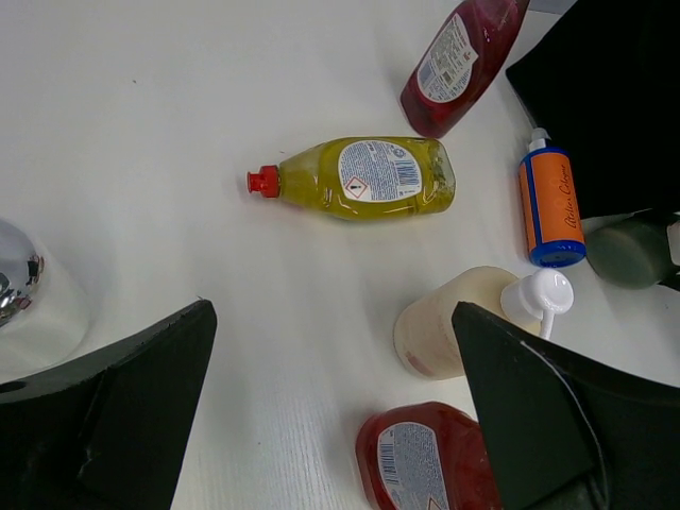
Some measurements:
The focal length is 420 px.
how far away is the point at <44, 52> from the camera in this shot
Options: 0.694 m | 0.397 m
0.397 m
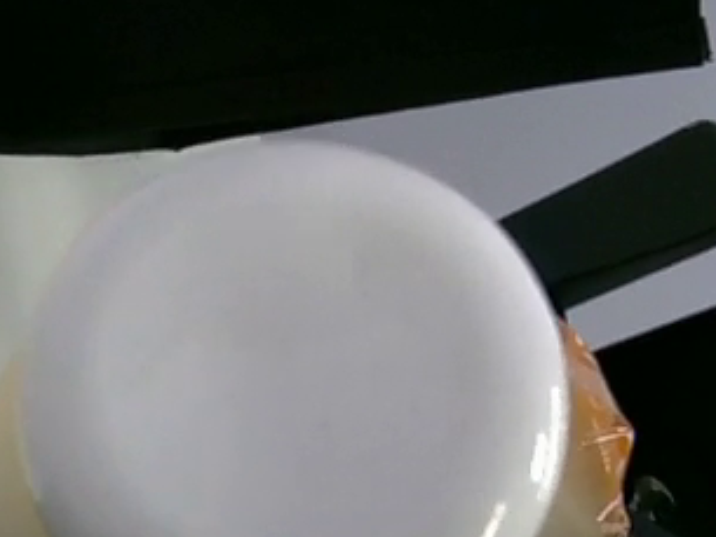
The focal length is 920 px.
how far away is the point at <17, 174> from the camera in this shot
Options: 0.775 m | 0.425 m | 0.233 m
0.425 m
